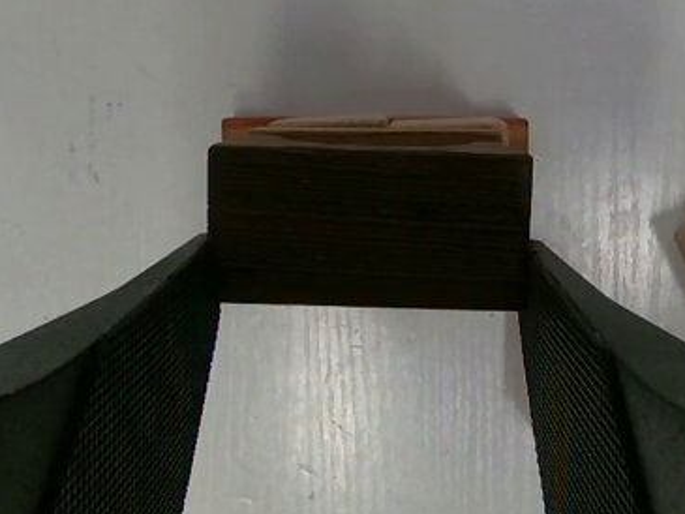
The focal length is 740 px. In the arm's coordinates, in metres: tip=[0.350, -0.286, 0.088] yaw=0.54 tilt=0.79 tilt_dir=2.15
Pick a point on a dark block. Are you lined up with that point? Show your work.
Dark block: at (370, 227)
Where the gripper would land, going straight down: (369, 253)
Error right in the picture ≈ 0.002 m
Error up in the picture ≈ 0.008 m
Picture right, in the arm's axes = (cos(yaw), sin(yaw)) = (cos(0.54), sin(0.54)) = (0.858, 0.514)
Picture up, in the arm's axes = (-sin(yaw), cos(yaw)) = (-0.514, 0.858)
Move = error right × picture right + error up × picture up = 0.002 × (0.858, 0.514) + 0.008 × (-0.514, 0.858) = (-0.002, 0.008) m
Target = tip + move = (0.350, -0.286) + (-0.002, 0.008) = (0.348, -0.278) m
Distance to move = √((-0.002)² + 0.008²) = 0.008 m
Lined up (within 0.02 m)? 0.008 < 0.02, so yes
